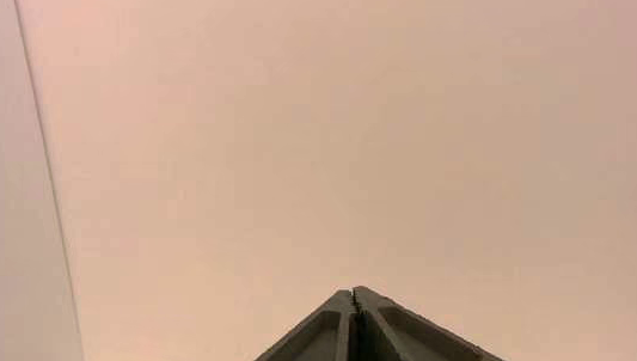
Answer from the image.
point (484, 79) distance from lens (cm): 54.8
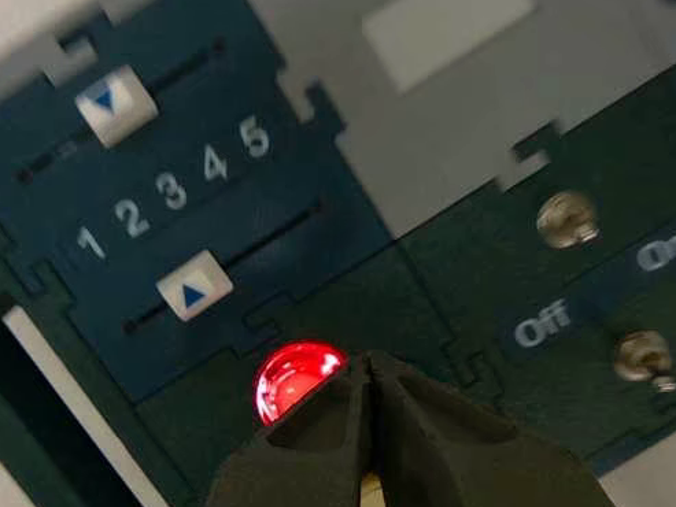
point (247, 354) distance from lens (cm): 18.6
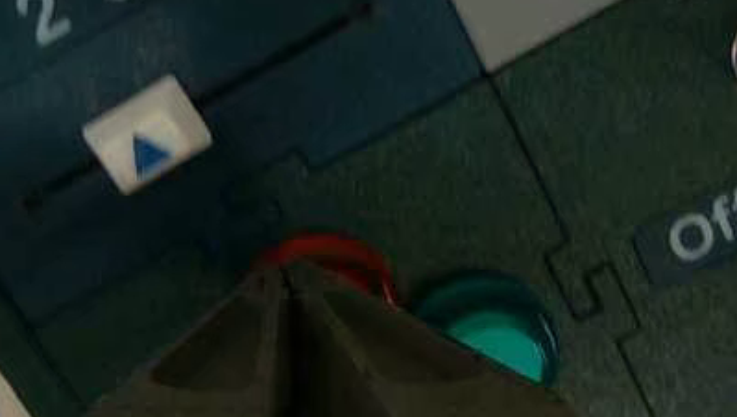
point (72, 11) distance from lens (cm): 13.1
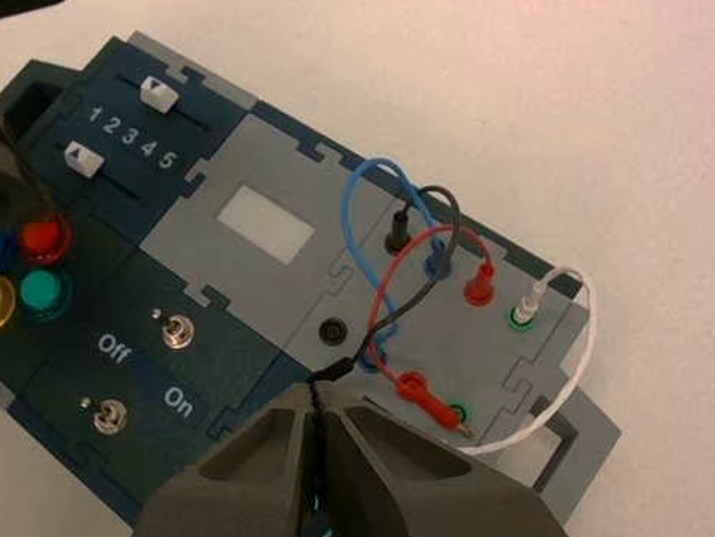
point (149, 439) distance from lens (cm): 29.3
